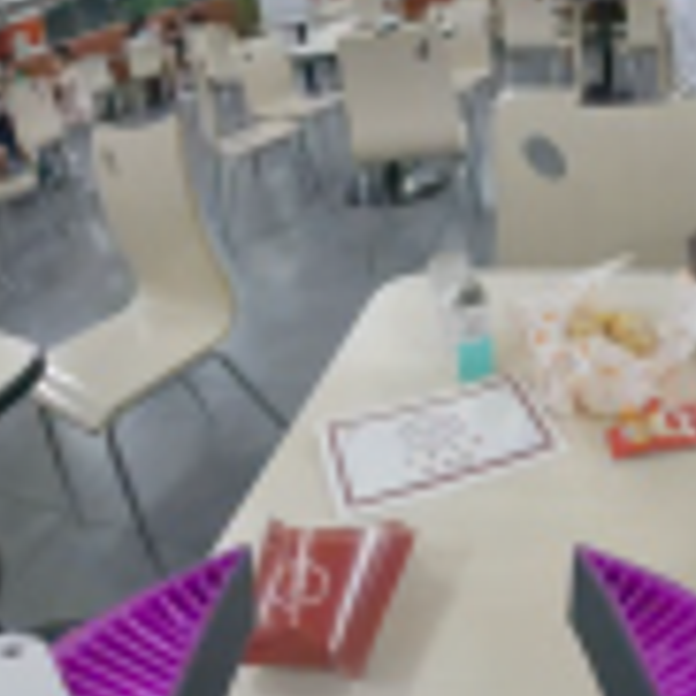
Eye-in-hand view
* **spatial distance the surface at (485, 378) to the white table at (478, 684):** 0.283 m
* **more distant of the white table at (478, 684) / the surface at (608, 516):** the surface at (608, 516)
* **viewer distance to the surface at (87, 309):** 2.894 m
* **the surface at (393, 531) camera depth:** 0.398 m
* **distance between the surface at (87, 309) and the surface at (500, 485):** 2.778 m
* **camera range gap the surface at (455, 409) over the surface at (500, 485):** 0.079 m
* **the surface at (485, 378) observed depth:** 0.557 m
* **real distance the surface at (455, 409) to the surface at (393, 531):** 0.159 m
